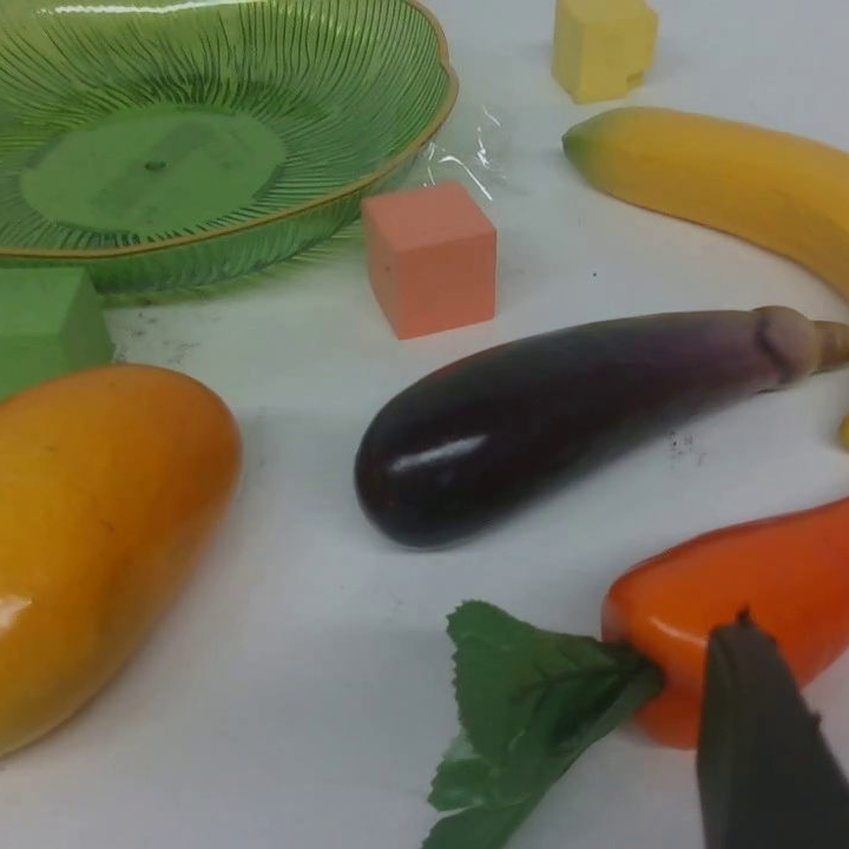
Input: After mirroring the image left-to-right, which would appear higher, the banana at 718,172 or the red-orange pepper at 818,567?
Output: The banana.
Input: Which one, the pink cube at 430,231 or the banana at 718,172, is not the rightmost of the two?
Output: The pink cube.
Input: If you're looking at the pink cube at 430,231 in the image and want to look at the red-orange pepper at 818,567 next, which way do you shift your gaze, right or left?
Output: Right.
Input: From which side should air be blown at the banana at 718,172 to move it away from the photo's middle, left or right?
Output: Left.
